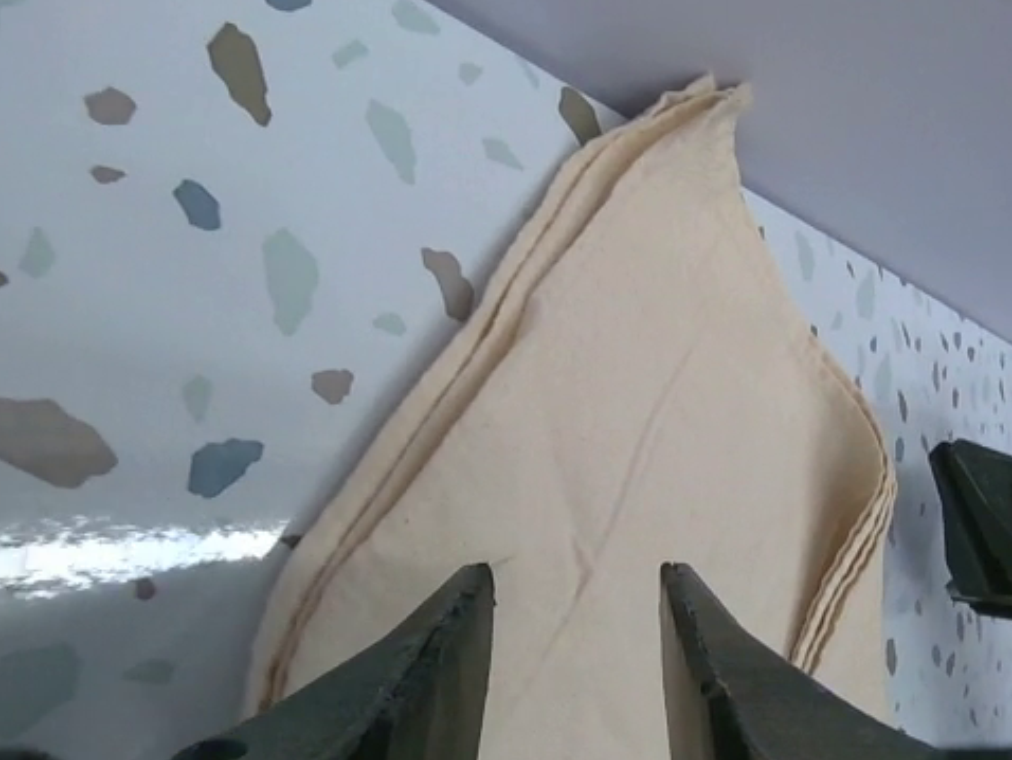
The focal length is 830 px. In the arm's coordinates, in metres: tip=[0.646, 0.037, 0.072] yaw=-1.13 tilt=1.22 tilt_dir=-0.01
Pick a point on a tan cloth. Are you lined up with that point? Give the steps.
Tan cloth: at (636, 409)
Going straight down, the gripper lands at: (410, 573)
Offset right in the picture ≈ 0.081 m
Offset up in the picture ≈ 0.049 m
Picture right, in the arm's axes = (cos(yaw), sin(yaw)) = (cos(-1.13), sin(-1.13)) = (0.427, -0.904)
Picture up, in the arm's axes = (-sin(yaw), cos(yaw)) = (0.904, 0.427)
Move = offset right × picture right + offset up × picture up = 0.081 × (0.427, -0.904) + 0.049 × (0.904, 0.427) = (0.079, -0.052) m
Goal = tip + move = (0.646, 0.037) + (0.079, -0.052) = (0.725, -0.015) m
Length of the move = √(0.079² + (-0.052)²) = 0.095 m
Lined up (within 0.02 m)? 0.095 ≥ 0.02, so no
